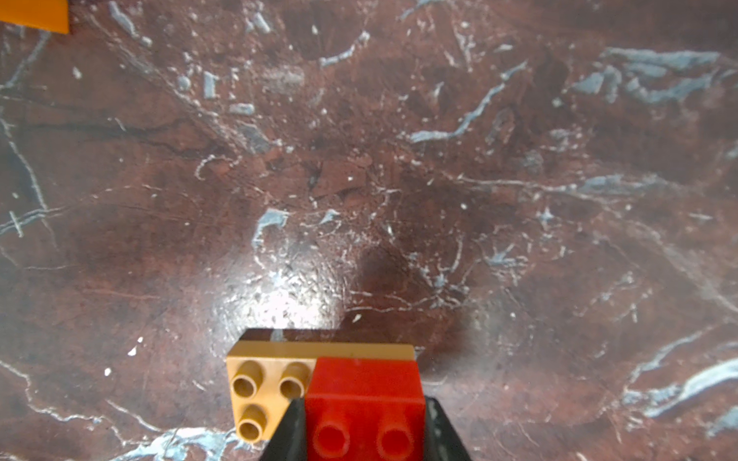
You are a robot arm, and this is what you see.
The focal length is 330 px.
What's the 3D distance the tan plate seen at (265, 389) to the red brick seen at (364, 456), in centimetres?
Answer:
Roughly 4.3 cm.
Checking: how far is the spot at pixel (26, 397) from the spot at pixel (26, 17), in centimetres?
Answer:
Just about 13.8 cm.
Pick the nearer of the red brick seen at (364, 456) and the tan plate seen at (265, 389).
Answer:
the red brick
Range to the spot at pixel (26, 17), in centimetres?
Answer:
I'd estimate 8.8 cm.
